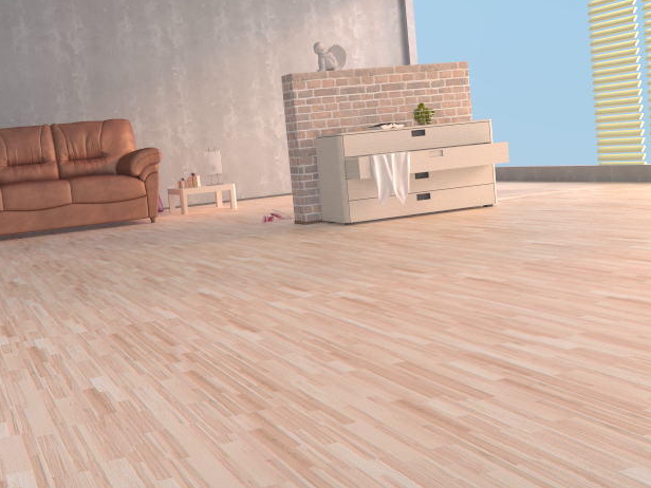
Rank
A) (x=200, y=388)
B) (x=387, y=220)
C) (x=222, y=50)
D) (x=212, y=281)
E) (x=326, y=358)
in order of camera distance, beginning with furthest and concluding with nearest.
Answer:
(x=222, y=50) → (x=387, y=220) → (x=212, y=281) → (x=326, y=358) → (x=200, y=388)

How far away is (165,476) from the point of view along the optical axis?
1.71 m

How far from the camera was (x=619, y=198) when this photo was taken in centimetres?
642

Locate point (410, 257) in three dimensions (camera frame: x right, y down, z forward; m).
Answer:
(0.39, 0.06, 4.40)

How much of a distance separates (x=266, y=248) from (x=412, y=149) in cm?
156

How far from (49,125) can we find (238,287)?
5.23m

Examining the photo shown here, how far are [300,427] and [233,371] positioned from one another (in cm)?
57

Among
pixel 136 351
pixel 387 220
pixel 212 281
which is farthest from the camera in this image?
pixel 387 220

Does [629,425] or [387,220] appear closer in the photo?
[629,425]

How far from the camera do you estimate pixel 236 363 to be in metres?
2.56

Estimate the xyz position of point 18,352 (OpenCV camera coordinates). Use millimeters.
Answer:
(-985, 348, 2966)

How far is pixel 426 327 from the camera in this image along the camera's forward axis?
281 cm

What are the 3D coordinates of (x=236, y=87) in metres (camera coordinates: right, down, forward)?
(-0.97, -1.70, 10.09)

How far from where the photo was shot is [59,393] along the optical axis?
2392 millimetres

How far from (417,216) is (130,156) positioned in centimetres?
292

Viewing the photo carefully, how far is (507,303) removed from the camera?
10.1 feet

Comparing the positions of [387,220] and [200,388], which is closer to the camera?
[200,388]

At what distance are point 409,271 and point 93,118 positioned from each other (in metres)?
6.36

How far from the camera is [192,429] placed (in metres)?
1.99

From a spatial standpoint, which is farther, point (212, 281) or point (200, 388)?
point (212, 281)

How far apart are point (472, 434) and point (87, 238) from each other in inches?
226

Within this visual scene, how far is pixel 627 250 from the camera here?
4.00 m

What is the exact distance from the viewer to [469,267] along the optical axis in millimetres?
3915
